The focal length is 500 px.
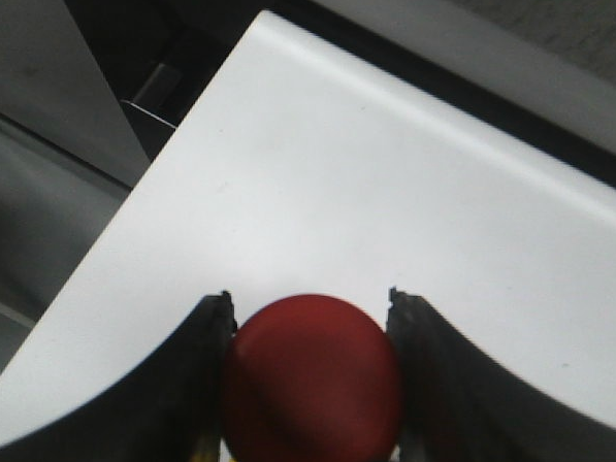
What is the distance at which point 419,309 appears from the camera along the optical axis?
4.36 inches

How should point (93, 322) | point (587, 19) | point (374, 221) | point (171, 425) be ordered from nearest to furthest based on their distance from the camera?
point (171, 425) < point (587, 19) < point (93, 322) < point (374, 221)

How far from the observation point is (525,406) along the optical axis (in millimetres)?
75

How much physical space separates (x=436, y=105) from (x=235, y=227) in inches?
4.45

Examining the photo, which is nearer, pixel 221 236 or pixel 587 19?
pixel 587 19

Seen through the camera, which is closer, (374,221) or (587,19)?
(587,19)

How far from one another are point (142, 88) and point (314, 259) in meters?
0.233

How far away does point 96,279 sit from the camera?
209mm

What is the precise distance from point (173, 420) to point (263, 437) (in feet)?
0.088

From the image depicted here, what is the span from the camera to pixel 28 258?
0.914 m

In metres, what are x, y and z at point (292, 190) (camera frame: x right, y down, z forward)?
(-0.007, -0.018, 0.227)

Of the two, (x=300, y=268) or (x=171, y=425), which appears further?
(x=300, y=268)

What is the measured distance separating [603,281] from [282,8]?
0.198 metres

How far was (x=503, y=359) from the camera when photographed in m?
0.213

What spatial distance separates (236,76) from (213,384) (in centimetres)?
17.2

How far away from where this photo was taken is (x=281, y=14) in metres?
0.253

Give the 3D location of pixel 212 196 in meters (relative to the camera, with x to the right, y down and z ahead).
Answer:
(-0.042, -0.015, 0.223)

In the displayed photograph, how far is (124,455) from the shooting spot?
2.44 inches

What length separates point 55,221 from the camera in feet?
3.072

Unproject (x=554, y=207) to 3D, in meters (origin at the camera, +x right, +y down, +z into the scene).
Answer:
(0.113, -0.011, 0.233)

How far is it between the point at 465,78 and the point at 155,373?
8.22 inches

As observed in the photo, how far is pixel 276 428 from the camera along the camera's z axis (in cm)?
9.9

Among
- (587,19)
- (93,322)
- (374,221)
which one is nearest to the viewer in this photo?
(587,19)
